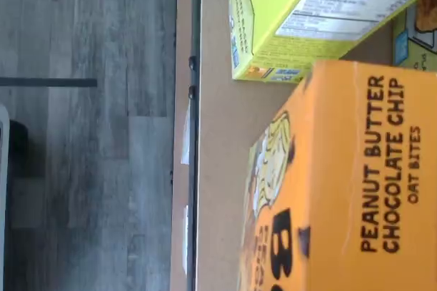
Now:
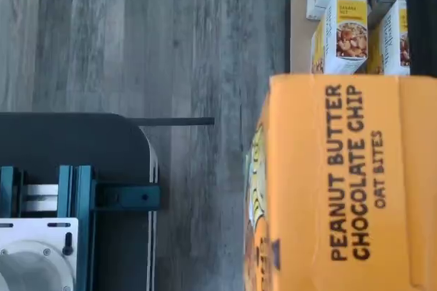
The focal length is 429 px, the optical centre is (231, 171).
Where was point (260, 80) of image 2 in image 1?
[148, 42]
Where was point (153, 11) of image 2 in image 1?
out of view
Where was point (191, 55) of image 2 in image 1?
[72, 10]
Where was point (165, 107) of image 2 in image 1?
[42, 66]
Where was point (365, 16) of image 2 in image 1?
out of view
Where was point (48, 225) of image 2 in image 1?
out of view
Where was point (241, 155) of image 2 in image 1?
[127, 120]
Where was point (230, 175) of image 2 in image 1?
[114, 141]
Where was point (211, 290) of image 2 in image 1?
[90, 262]
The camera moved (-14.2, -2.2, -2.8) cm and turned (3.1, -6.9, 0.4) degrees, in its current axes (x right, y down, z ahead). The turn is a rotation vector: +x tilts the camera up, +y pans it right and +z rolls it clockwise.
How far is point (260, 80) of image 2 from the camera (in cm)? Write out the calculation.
Same point in image 1: (148, 42)
Lens distortion: small
Corrected for the turn = (148, 42) rotated by (-3.1, 6.9, -0.4) degrees = (201, 69)
Parallax in x = 201 - 260 = -59 px
Pixels from centre = 201 - 231 = -30 px
Depth = (focal length * move right - pixels from centre * move ahead) / parallax = (429 * (-14.2) - (-30) * (-2.8)) / (-59) = (-6091.8 - 84) / (-59) = -6175.8 / (-59) = 104.7 cm
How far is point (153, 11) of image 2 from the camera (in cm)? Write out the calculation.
Same point in image 1: out of view, so can't triangulate
Estimated depth: about 108.0 cm
